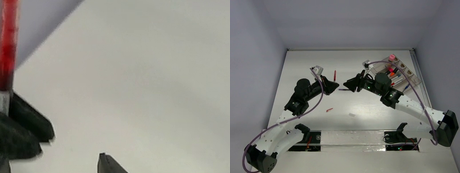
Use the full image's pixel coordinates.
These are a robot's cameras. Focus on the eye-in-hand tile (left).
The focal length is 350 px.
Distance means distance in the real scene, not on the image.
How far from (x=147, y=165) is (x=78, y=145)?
117 mm

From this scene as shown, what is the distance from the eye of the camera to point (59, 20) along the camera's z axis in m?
0.743

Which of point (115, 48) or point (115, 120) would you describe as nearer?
point (115, 120)

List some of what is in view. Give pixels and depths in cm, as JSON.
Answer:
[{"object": "red pen", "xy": [7, 35], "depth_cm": 15.7}]

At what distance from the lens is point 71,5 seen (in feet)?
2.436

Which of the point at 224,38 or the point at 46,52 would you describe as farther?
the point at 46,52

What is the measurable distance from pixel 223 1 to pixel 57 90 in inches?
11.53

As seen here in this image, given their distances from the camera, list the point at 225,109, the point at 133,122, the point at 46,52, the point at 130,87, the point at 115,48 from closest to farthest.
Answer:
the point at 225,109 < the point at 133,122 < the point at 130,87 < the point at 115,48 < the point at 46,52

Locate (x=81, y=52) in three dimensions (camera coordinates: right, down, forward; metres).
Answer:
(-0.061, -0.059, 0.630)

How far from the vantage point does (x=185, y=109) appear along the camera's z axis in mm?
472

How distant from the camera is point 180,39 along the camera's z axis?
54.5 cm

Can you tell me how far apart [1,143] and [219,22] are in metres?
0.426

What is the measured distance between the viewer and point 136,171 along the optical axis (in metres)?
0.448

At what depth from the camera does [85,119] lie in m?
0.537

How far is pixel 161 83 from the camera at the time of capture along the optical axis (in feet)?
1.681

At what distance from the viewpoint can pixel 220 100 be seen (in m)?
0.457

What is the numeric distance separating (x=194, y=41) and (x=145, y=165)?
0.198 metres

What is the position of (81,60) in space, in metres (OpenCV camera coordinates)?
(-0.060, -0.044, 0.619)
